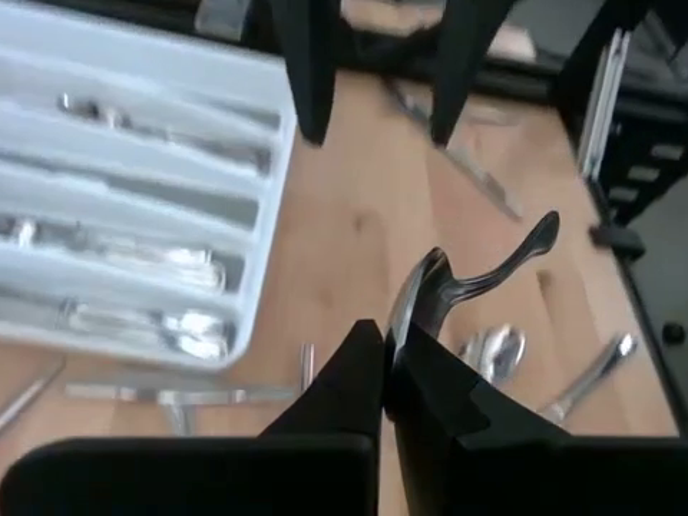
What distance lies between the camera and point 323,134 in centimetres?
14.8

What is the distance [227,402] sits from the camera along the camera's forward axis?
30.6 cm

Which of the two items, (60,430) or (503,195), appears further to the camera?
(503,195)

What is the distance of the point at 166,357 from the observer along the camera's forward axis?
305 millimetres

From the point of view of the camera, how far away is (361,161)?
45.7 cm

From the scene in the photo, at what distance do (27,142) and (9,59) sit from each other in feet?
0.250

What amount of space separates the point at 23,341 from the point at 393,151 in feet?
1.157

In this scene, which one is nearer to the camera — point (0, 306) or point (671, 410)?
point (0, 306)

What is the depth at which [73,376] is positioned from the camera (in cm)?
29.6

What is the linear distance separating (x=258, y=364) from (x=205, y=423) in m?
0.051

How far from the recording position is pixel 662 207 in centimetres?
178.4

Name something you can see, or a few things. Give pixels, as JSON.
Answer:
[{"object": "slim handle", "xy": [535, 235]}]

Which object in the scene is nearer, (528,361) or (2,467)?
(2,467)

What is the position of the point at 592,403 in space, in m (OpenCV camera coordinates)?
(0.194, 0.113, 0.358)

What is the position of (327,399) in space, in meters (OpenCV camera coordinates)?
(-0.002, 0.020, 0.067)

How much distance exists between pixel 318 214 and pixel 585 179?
308 mm

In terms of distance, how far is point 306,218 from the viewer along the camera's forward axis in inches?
15.94

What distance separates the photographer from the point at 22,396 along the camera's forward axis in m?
0.282
